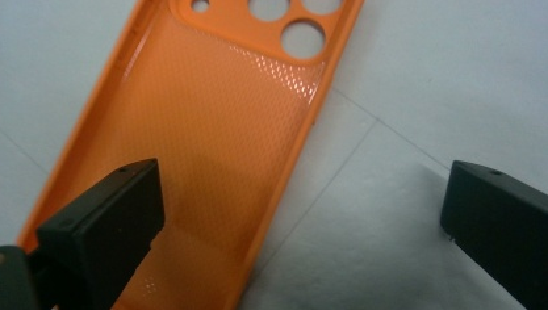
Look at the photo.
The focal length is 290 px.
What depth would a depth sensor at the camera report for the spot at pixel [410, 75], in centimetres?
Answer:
Around 10.7 cm.
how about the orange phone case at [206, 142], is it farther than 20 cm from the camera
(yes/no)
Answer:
no
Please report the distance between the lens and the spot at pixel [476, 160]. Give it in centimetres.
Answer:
Somewhere near 10.0 cm.
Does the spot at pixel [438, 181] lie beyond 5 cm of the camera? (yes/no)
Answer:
yes
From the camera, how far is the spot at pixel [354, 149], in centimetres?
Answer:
The spot at pixel [354, 149] sits about 10.4 cm away.
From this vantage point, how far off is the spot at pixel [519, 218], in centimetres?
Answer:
Maybe 6.1 cm.
